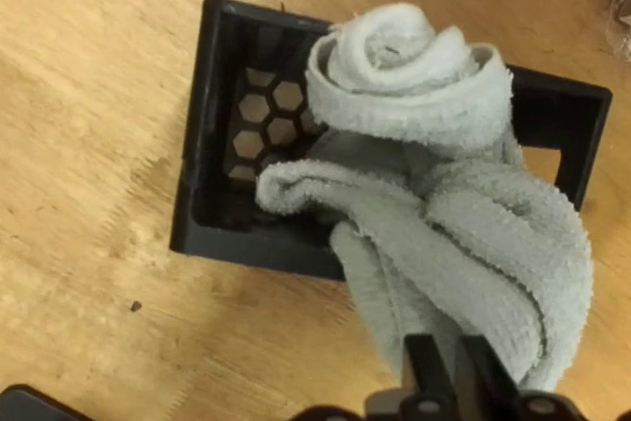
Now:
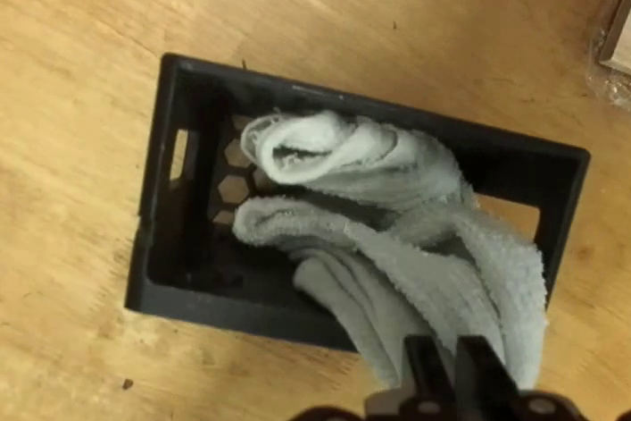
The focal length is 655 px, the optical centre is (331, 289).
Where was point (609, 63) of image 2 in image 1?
[628, 19]
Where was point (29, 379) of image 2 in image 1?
[36, 295]
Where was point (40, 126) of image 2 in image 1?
[65, 35]
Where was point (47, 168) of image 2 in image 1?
[70, 79]
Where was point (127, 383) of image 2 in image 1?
[135, 305]
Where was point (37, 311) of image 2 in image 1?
[49, 226]
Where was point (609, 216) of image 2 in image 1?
[614, 172]
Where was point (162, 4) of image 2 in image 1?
out of view
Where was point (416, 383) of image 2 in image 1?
on the gripper
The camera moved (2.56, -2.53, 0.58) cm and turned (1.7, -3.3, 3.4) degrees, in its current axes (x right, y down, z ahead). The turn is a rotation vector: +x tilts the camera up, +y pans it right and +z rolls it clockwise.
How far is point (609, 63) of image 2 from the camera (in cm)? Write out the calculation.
Match in image 1: (628, 19)
Lens distortion: small
Without the rotation = (628, 19) rotated by (-1.7, 3.3, -3.4) degrees = (654, 16)
Shift in y = 16 − 63 = -47 px
Pixels from centre = 16 − 289 = -273 px
Depth = (focal length × move down − pixels from centre × move ahead) / shift = (655 × (-2.53) − (-273) × 0.58) / (-47) = (-1657.15 − (-158.34)) / (-47) = -1498.81 / (-47) = 31.9 cm
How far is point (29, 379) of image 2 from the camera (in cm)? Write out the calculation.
Match in image 1: (36, 295)
Lens distortion: small
Without the rotation = (36, 295) rotated by (-1.7, 3.3, -3.4) degrees = (81, 330)
Shift in x = 81 − 29 = 52 px
Pixels from centre = 81 − 331 = -250 px
Depth = (focal length × move right − pixels from centre × move ahead) / shift = (655 × 2.56 − (-250) × 0.58) / 52 = (1676.8 − (-145)) / 52 = 1821.8 / 52 = 35.0 cm
